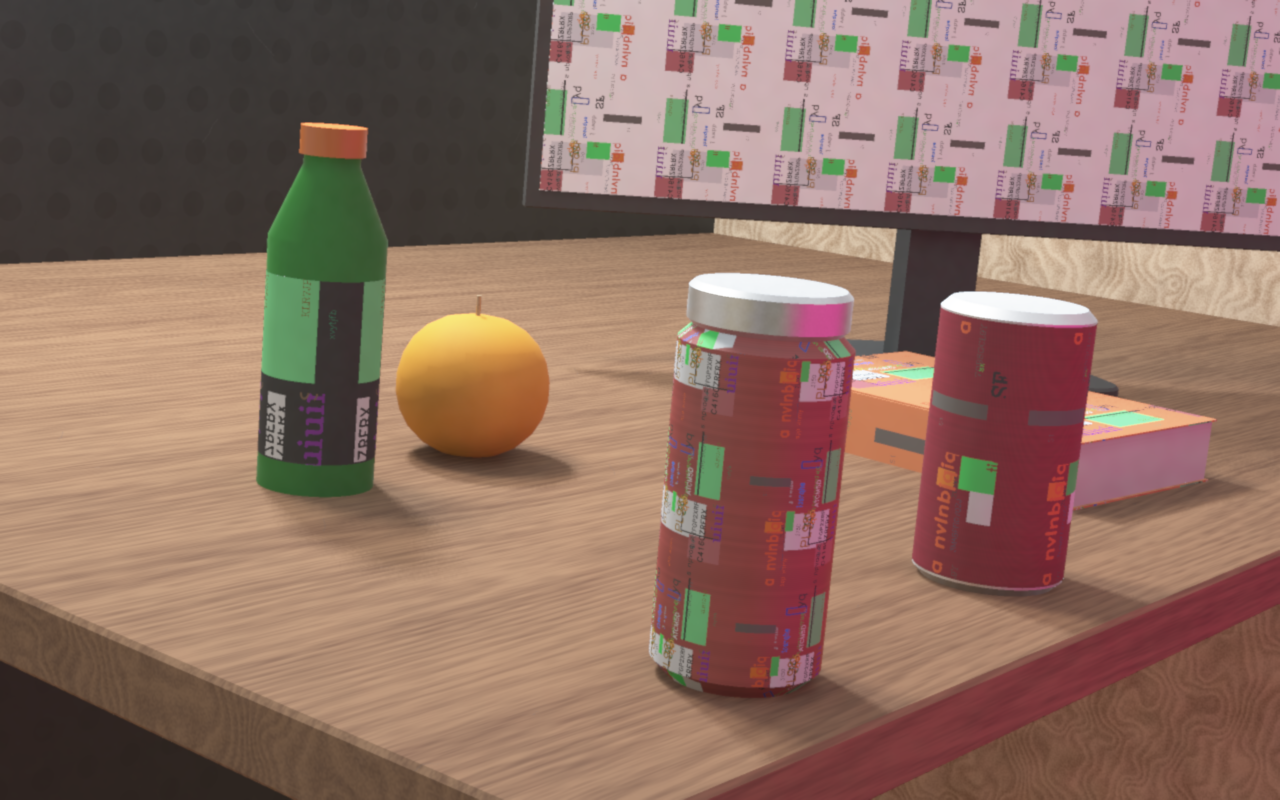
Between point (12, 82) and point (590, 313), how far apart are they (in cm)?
48.2

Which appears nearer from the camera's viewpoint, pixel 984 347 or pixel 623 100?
pixel 984 347

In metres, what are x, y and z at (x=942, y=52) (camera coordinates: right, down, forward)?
(0.207, -0.238, 1.300)

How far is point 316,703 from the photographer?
0.61m

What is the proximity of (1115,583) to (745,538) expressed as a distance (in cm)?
27.3

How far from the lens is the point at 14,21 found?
146.2 cm

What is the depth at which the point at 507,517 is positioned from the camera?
86.4cm

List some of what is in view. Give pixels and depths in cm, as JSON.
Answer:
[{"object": "bottle", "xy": [323, 324], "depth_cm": 85.5}, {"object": "jar", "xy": [752, 484], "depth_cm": 63.3}]

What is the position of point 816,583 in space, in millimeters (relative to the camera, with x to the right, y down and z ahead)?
(61, 63, 651)

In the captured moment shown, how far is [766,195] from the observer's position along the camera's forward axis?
1.29 metres

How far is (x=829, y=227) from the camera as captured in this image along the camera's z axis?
211.0 centimetres

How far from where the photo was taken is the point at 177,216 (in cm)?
161.5

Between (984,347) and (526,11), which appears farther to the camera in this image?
(526,11)

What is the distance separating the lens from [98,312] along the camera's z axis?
131.2 cm

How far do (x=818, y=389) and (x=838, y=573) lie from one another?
20.5 centimetres

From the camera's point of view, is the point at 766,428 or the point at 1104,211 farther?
the point at 1104,211

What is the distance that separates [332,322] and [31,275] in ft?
2.23

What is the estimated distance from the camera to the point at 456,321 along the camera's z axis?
3.139 feet
